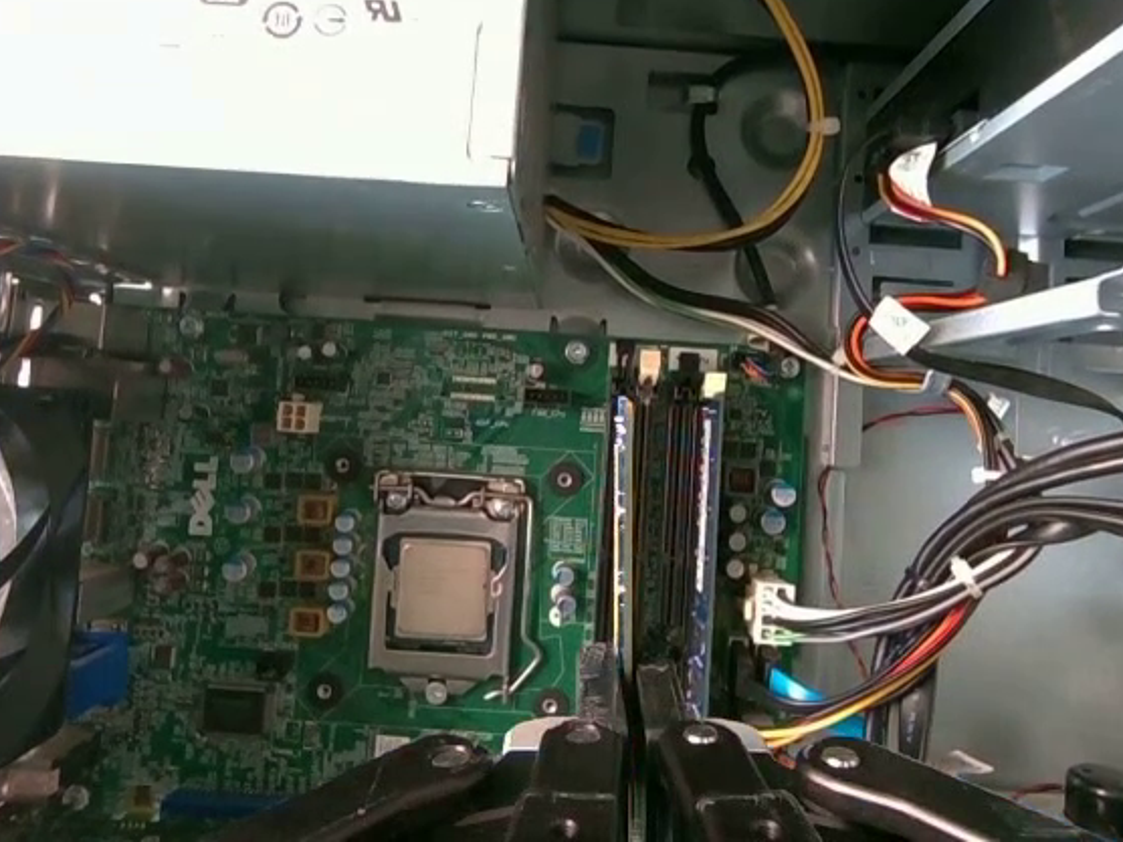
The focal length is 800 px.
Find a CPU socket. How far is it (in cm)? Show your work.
Pixel: (447, 528)
Edge pixels: (448, 687), (454, 475)
Span in the image = √((454 - 448)² + (687 - 475)²) = 212 px
Real span ≈ 6.9 cm
Depth = focal length · real span / span in the image = 800 · 6.9 / 212 = 26.0 cm
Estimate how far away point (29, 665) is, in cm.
20.6
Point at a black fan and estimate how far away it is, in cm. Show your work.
Pixel: (11, 453)
Edge pixels: (11, 388), (11, 760)
Span in the image = 760 - 388 = 372 px
Real span ≈ 9.2 cm
Depth = focal length · real span / span in the image = 800 · 9.2 / 372 = 19.8 cm
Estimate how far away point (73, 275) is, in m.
0.24
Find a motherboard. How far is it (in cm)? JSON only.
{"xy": [358, 509], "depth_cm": 26.6}
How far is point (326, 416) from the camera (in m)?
0.27
